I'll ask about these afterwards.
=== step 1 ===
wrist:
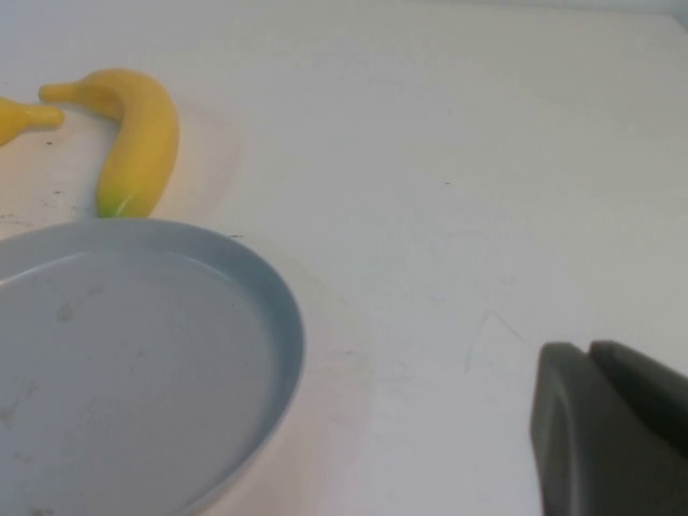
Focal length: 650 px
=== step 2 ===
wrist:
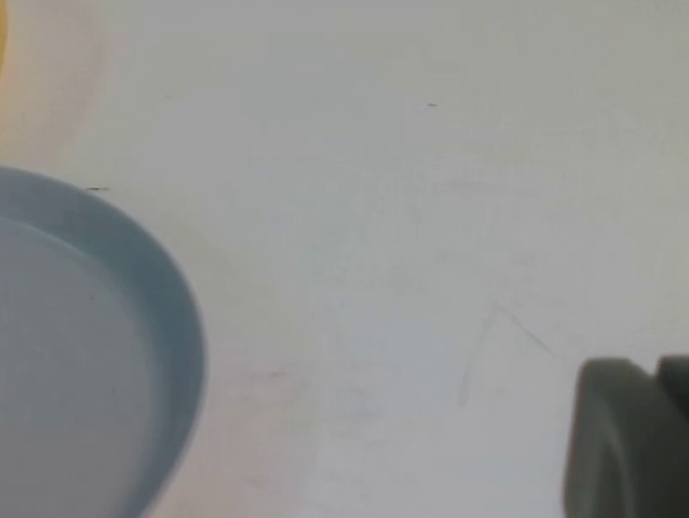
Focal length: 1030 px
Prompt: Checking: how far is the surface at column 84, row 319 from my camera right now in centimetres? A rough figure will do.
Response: about 33 cm

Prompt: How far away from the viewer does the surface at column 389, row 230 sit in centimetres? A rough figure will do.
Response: about 40 cm

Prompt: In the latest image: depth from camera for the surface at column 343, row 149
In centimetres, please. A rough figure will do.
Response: about 43 cm

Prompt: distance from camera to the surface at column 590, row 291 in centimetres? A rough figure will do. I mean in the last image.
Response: about 38 cm

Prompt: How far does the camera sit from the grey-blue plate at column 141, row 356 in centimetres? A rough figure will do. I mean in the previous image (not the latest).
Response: about 32 cm

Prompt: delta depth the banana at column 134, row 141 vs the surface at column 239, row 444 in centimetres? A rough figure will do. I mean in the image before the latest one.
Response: about 12 cm

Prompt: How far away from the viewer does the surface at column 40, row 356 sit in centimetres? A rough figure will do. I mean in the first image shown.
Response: about 32 cm

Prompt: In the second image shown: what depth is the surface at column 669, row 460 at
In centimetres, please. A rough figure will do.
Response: about 9 cm

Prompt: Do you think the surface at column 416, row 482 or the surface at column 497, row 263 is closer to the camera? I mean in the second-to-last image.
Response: the surface at column 416, row 482

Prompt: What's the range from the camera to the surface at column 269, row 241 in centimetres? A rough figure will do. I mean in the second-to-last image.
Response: about 40 cm

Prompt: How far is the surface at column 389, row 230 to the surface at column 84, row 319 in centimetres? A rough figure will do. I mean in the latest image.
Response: about 12 cm

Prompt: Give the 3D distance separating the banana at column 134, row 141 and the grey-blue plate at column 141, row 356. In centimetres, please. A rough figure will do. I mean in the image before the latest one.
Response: about 15 cm

